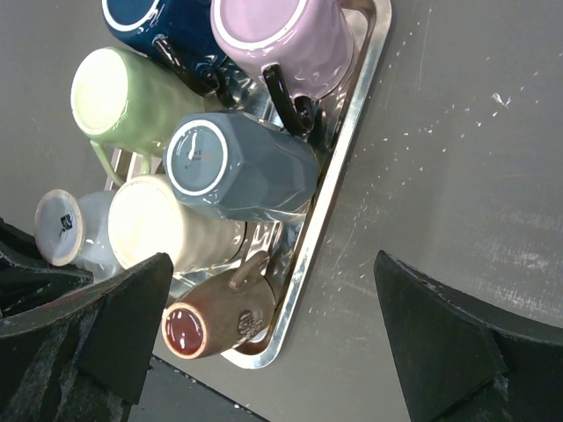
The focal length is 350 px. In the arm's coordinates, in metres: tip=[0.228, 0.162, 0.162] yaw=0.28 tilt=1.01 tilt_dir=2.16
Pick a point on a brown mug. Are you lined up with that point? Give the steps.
Brown mug: at (230, 308)
Going straight down, the gripper lands at: (353, 249)
Gap right in the image ≈ -0.084 m
Gap up in the image ≈ -0.046 m
Image right, in the arm's axes = (cos(yaw), sin(yaw)) = (cos(0.28), sin(0.28)) = (0.961, 0.276)
Image up, in the arm's axes = (-sin(yaw), cos(yaw)) = (-0.276, 0.961)
Move = gap right * image right + gap up * image up = -0.084 * (0.961, 0.276) + (-0.046) * (-0.276, 0.961) = (-0.068, -0.067) m
New position = tip + move = (0.228, 0.162) + (-0.068, -0.067) = (0.160, 0.095) m
Length of the move = sqrt((-0.068)^2 + (-0.067)^2) = 0.095 m
Lined up (within 0.02 m)? 0.095 >= 0.02, so no
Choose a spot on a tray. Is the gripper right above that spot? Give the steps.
Tray: at (292, 243)
Going straight down, the gripper lands at: (353, 249)
Gap right in the image ≈ -0.055 m
Gap up in the image ≈ 0.003 m
Image right, in the arm's axes = (cos(yaw), sin(yaw)) = (cos(0.28), sin(0.28)) = (0.961, 0.276)
Image up, in the arm's axes = (-sin(yaw), cos(yaw)) = (-0.276, 0.961)
Move = gap right * image right + gap up * image up = -0.055 * (0.961, 0.276) + 0.003 * (-0.276, 0.961) = (-0.054, -0.012) m
New position = tip + move = (0.228, 0.162) + (-0.054, -0.012) = (0.174, 0.150) m
Length of the move = sqrt((-0.054)^2 + (-0.012)^2) = 0.055 m
Lined up (within 0.02 m)? 0.055 >= 0.02, so no
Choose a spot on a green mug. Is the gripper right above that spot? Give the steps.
Green mug: at (129, 103)
Going straight down, the gripper lands at: (353, 249)
Gap right in the image ≈ -0.157 m
Gap up in the image ≈ 0.116 m
Image right, in the arm's axes = (cos(yaw), sin(yaw)) = (cos(0.28), sin(0.28)) = (0.961, 0.276)
Image up, in the arm's axes = (-sin(yaw), cos(yaw)) = (-0.276, 0.961)
Move = gap right * image right + gap up * image up = -0.157 * (0.961, 0.276) + 0.116 * (-0.276, 0.961) = (-0.183, 0.068) m
New position = tip + move = (0.228, 0.162) + (-0.183, 0.068) = (0.045, 0.230) m
Length of the move = sqrt((-0.183)^2 + 0.068^2) = 0.195 m
Lined up (within 0.02 m)? 0.195 >= 0.02, so no
